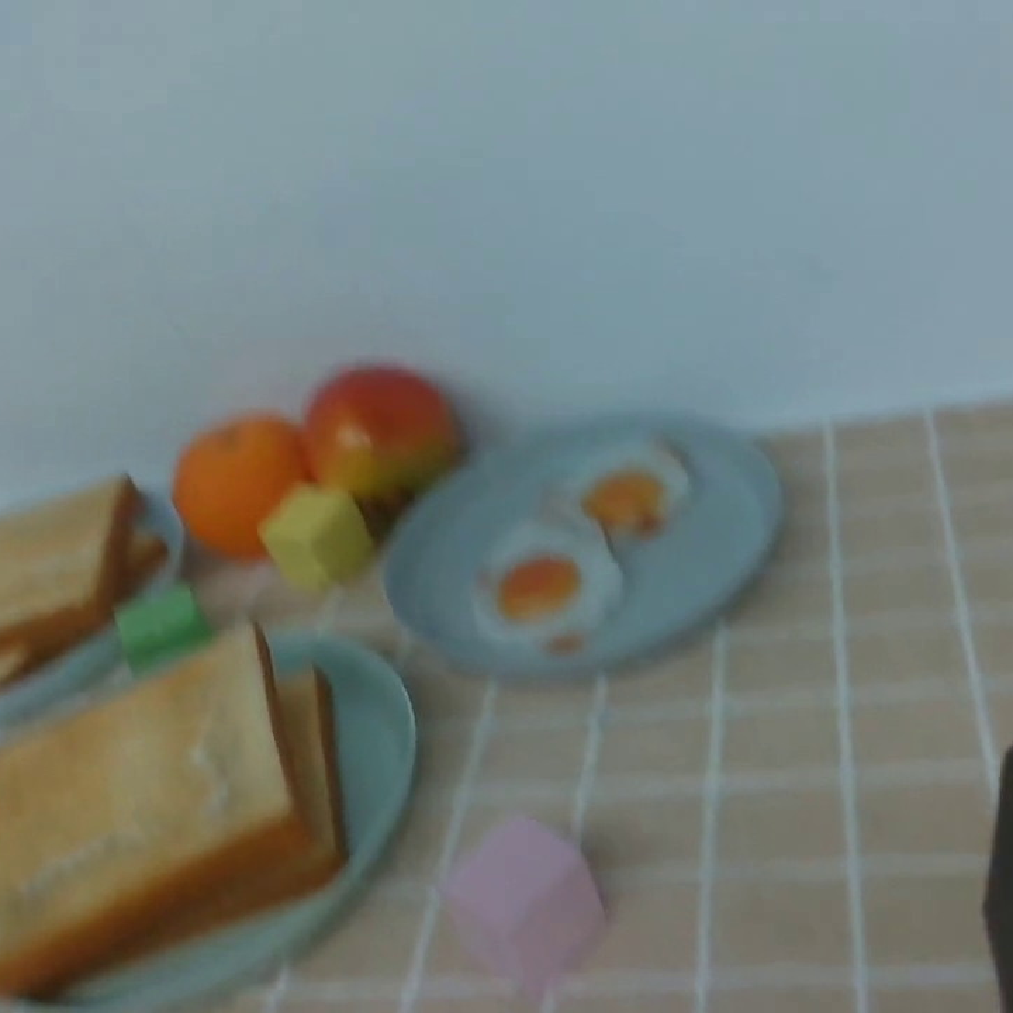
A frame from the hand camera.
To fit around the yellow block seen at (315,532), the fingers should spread 5 cm.
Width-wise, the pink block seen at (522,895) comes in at 5 cm.
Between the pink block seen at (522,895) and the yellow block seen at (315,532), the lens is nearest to the pink block.
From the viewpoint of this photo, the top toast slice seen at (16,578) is 62 cm away.
